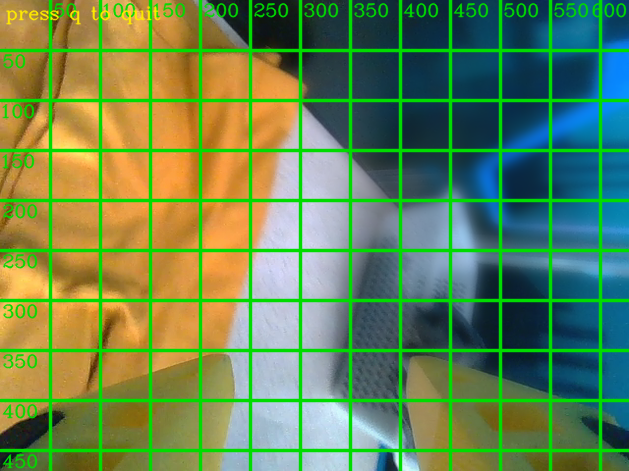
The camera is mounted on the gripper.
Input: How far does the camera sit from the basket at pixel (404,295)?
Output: Relative to the camera, the basket at pixel (404,295) sits at a depth of 460 mm.
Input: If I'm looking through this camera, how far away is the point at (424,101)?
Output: The photo places the point at (424,101) at a depth of 346 mm.
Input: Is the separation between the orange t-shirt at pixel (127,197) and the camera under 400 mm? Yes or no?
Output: yes
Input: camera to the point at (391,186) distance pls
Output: Judging by eye, the point at (391,186) is 547 mm from the camera.
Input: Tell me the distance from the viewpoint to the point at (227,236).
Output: The point at (227,236) lies at roughly 294 mm from the camera.
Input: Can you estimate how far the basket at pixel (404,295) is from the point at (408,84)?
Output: Between the point at (408,84) and the basket at pixel (404,295), the distance is 242 mm.
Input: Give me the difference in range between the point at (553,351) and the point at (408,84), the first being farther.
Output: The point at (553,351) is farther from the camera than the point at (408,84) by 273 mm.
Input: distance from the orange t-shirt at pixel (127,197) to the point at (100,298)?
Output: The distance from the orange t-shirt at pixel (127,197) to the point at (100,298) is 61 mm.
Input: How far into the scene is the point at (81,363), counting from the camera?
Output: Measured from the camera, the point at (81,363) is 212 mm away.
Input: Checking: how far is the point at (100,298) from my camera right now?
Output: The camera is separated from the point at (100,298) by 219 mm.
